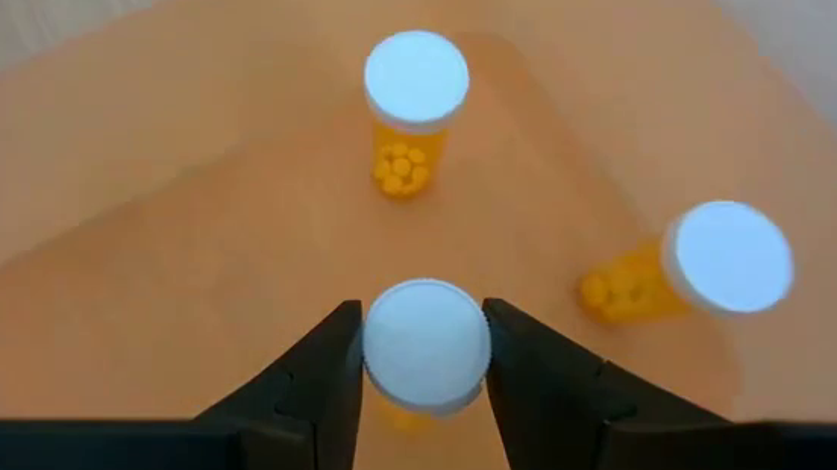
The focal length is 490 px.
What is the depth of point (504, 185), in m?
0.18
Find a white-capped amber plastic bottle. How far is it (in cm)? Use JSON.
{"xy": [416, 70], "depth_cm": 12.2}
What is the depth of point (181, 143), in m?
0.18
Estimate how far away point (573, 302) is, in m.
0.17
